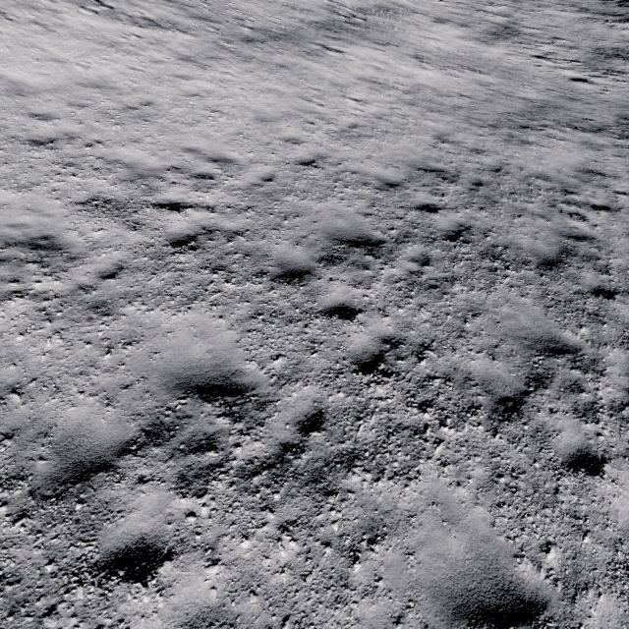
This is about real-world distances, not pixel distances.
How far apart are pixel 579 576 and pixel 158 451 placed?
516cm

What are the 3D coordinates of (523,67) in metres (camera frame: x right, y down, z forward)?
(10.70, -12.66, 16.11)

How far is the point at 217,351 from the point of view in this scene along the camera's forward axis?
4699mm

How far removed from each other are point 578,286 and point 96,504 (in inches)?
358

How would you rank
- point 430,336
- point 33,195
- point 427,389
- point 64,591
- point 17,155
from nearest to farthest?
point 64,591, point 427,389, point 430,336, point 33,195, point 17,155

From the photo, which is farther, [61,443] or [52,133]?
[52,133]

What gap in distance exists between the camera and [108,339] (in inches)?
180

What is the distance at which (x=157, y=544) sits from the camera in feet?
10.8

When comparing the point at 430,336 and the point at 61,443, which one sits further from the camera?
the point at 430,336

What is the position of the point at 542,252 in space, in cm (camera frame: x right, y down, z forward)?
(528, -145, 730)

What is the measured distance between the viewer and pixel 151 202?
6359 mm

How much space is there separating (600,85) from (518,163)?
39.6ft

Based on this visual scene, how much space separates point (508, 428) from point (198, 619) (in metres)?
4.45

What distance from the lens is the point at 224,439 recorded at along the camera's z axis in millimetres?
3988

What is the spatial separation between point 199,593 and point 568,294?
7955mm

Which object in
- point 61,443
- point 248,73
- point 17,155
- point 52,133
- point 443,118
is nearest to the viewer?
point 61,443

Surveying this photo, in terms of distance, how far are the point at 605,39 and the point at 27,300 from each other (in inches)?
1418

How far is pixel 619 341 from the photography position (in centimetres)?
595

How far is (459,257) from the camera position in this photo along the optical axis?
6785mm

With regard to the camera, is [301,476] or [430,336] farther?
[430,336]

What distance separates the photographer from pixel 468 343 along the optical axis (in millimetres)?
5430

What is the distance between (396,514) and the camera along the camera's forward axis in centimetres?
377

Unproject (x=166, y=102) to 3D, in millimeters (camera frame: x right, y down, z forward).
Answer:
(-4001, -5729, 8508)
